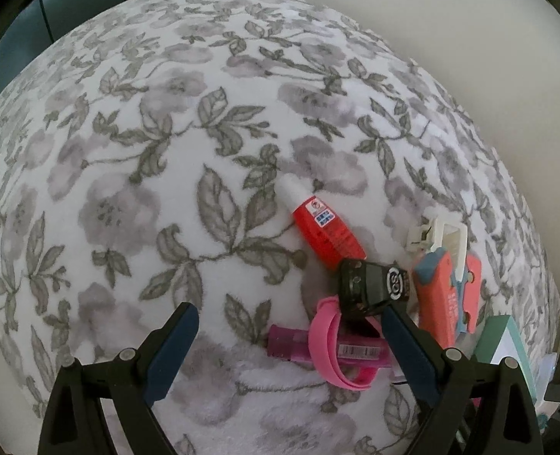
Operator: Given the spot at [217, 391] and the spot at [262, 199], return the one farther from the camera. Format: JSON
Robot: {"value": "spot at [262, 199]"}
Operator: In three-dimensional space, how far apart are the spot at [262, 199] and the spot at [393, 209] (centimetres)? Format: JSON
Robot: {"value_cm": 10.8}
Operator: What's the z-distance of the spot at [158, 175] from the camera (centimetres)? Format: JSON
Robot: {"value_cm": 15.1}
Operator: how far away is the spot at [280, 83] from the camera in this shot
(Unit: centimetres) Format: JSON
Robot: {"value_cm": 20.0}
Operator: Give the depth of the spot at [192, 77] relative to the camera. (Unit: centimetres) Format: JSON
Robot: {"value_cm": 18.6}
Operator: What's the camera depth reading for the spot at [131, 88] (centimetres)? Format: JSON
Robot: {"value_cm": 17.1}
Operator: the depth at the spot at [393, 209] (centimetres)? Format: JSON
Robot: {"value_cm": 18.0}
